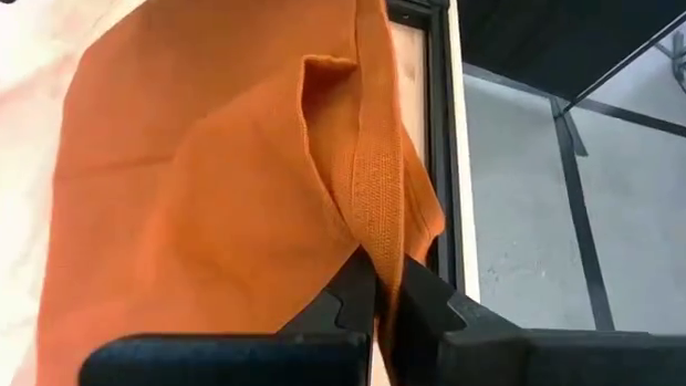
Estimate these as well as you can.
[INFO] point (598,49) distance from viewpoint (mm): 1305
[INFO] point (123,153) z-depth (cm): 22.1
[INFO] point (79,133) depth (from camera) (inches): 8.8
